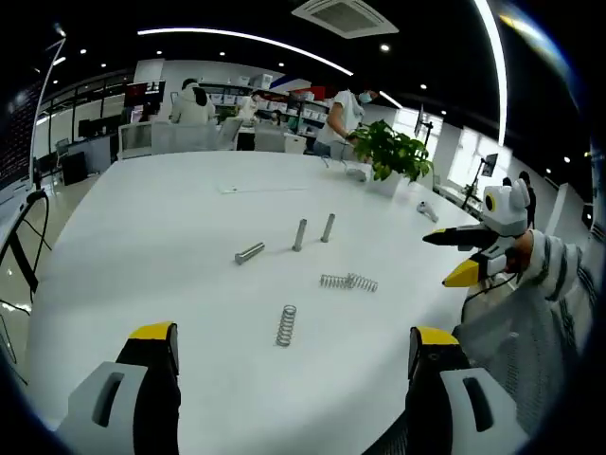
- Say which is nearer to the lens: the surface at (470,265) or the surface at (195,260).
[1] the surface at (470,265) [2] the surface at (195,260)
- [1]
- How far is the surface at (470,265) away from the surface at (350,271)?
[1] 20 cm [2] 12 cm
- [1]
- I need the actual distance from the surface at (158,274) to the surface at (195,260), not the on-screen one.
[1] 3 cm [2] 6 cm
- [2]
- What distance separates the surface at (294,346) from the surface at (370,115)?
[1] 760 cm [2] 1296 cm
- [1]
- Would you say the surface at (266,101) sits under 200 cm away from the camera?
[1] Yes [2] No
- [2]
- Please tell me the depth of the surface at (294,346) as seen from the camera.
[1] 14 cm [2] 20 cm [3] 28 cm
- [2]
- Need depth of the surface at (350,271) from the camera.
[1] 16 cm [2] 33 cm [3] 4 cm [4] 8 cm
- [2]
